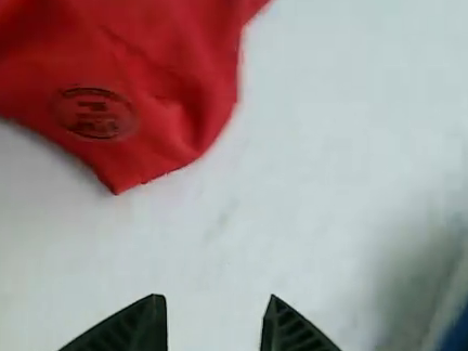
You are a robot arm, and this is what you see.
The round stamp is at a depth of eight inches.
